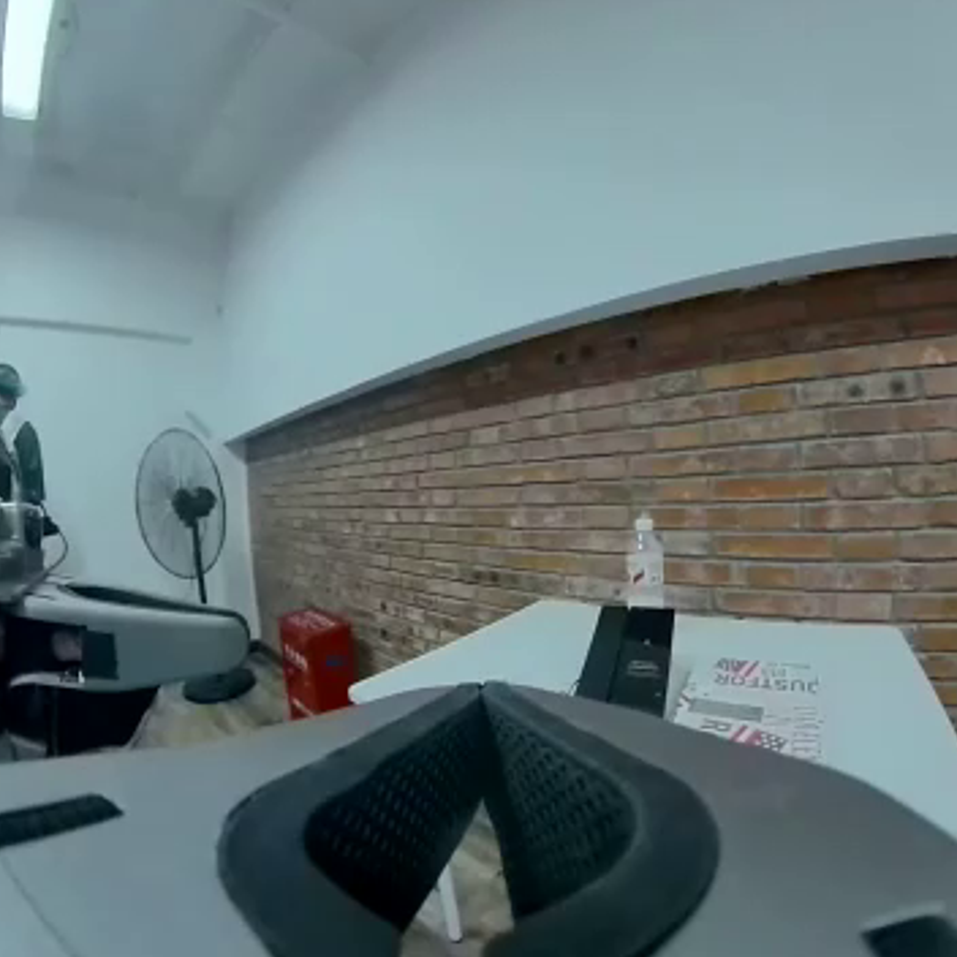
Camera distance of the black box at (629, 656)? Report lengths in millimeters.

540 mm.

